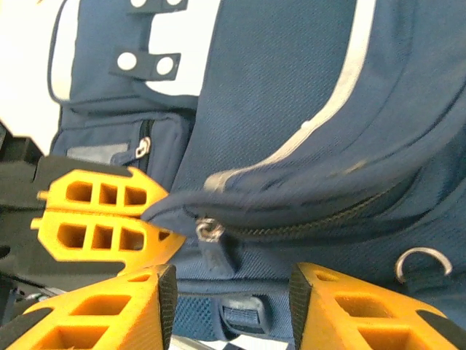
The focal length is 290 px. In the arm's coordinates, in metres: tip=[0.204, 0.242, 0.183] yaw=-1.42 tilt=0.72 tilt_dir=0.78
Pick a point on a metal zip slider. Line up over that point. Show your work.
Metal zip slider: pixel (210, 232)
Where the gripper would land: (261, 262)
Error right in the picture ≈ -0.014 m
Error up in the picture ≈ 0.013 m
Picture right, in the arm's axes = (cos(yaw), sin(yaw)) = (cos(-1.42), sin(-1.42)) = (0.150, -0.989)
Picture up, in the arm's axes = (-sin(yaw), cos(yaw)) = (0.989, 0.150)
Move = error right × picture right + error up × picture up = -0.014 × (0.150, -0.989) + 0.013 × (0.989, 0.150) = (0.011, 0.016) m
Target = tip + move = (0.204, 0.242) + (0.011, 0.016) = (0.215, 0.258) m
Distance to move = √(0.011² + 0.016²) = 0.019 m
Lined up already (within 0.02 m)? 0.019 < 0.02, so yes
